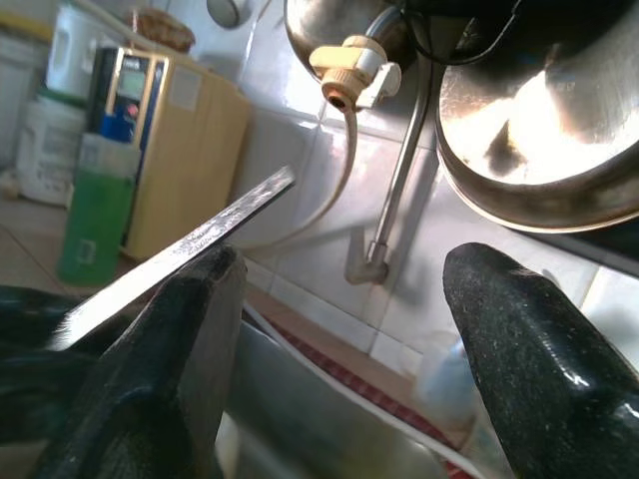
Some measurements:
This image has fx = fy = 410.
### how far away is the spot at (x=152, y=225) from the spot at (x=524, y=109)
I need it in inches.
18.2 inches

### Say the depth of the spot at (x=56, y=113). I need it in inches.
26.7 inches

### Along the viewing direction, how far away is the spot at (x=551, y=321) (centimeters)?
6.4 centimeters

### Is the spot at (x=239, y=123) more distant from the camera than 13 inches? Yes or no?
yes

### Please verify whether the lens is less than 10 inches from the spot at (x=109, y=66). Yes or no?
no

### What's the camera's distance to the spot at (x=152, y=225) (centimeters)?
54.1 centimeters

